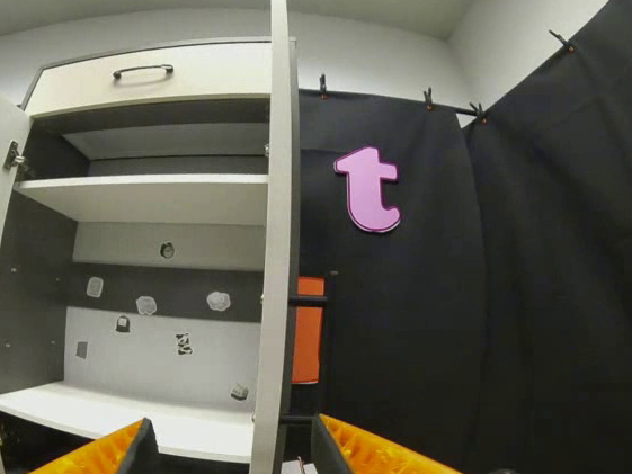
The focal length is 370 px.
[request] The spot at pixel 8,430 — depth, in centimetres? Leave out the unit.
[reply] 37.7
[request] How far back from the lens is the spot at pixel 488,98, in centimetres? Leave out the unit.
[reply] 177.8
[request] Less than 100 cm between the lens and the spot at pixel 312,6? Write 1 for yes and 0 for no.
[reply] 0
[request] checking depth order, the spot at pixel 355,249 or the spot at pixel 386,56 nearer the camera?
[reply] spot at pixel 355,249
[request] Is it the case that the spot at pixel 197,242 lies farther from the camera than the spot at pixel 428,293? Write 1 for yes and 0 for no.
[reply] 0
